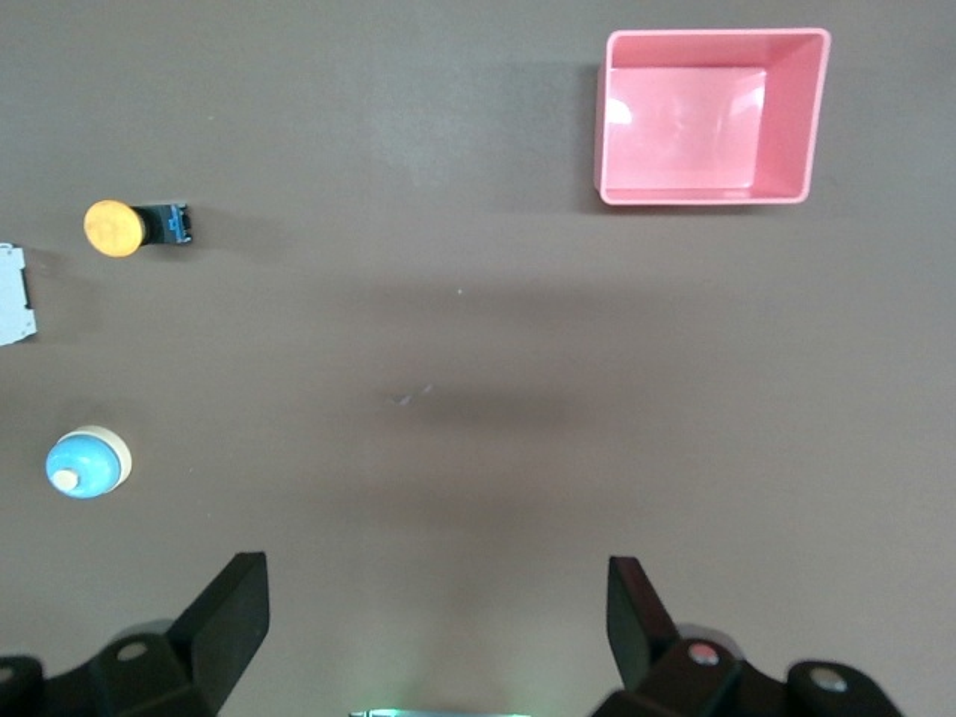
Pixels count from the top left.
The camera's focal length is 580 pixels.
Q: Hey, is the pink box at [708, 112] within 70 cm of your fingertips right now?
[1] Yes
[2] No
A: [1] Yes
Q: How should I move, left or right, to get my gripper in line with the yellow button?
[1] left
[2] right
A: [1] left
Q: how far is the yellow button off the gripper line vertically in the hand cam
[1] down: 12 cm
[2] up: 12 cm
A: [2] up: 12 cm
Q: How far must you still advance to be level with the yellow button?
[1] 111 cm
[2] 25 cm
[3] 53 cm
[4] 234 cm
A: [2] 25 cm
